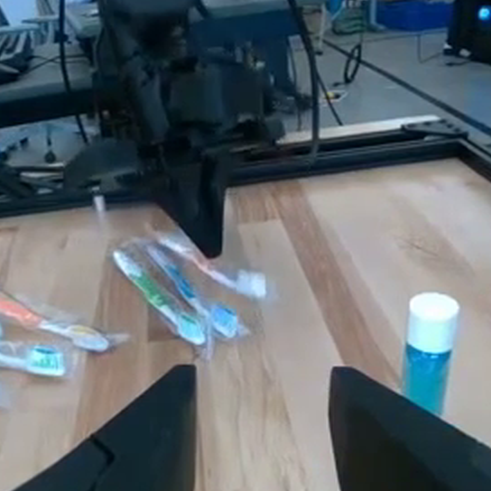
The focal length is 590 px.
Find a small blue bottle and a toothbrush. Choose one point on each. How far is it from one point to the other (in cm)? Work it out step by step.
Small blue bottle: pixel (434, 307), depth ≈ 27.2 cm
Toothbrush: pixel (89, 340), depth ≈ 43.8 cm
Gap in the image plane ≈ 19.6 cm
Depth gap = 43.8 - 27.2 = 16.6 cm
Straight-line distance = √(gap in the image plane² + depth gap²) = √(19.6² + 16.6²) = 25.7 cm
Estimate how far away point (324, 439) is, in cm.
33.1
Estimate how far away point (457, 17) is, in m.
4.57
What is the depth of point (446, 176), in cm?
63.9
